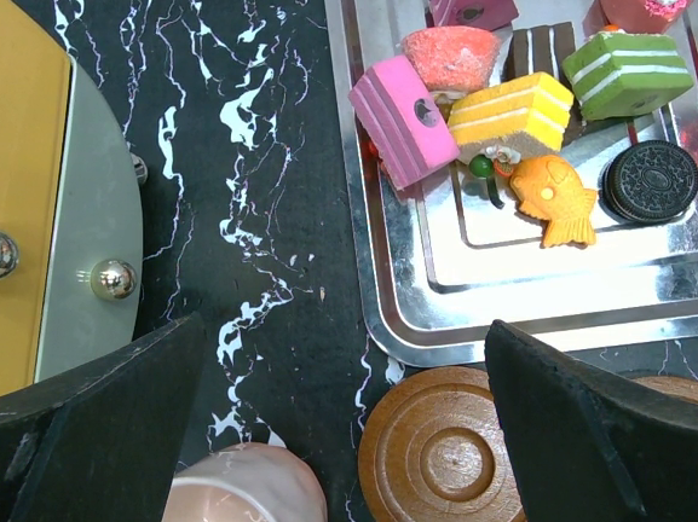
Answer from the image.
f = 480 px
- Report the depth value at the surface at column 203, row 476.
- approximately 0.205 m
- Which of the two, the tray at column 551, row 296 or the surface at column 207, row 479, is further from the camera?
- the tray at column 551, row 296
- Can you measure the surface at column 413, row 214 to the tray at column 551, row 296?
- approximately 0.094 m
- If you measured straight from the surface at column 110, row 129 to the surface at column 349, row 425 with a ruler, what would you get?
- approximately 0.216 m
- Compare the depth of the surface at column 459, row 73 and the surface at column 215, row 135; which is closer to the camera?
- the surface at column 459, row 73
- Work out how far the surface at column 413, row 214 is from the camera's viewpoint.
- approximately 0.294 m
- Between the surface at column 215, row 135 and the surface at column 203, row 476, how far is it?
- approximately 0.217 m
